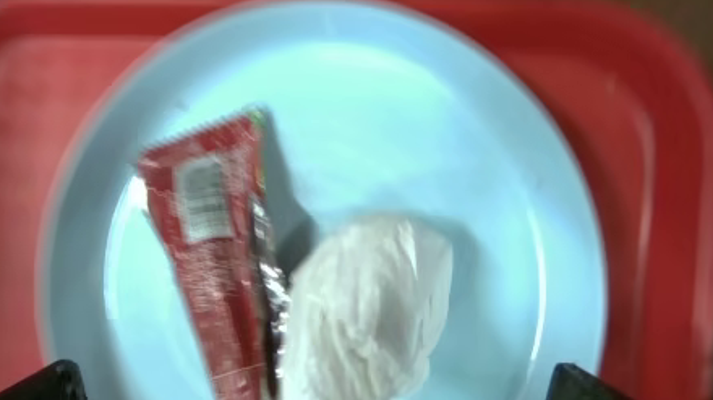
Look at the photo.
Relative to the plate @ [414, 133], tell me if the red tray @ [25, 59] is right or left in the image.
Left
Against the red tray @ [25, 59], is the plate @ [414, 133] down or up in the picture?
Down
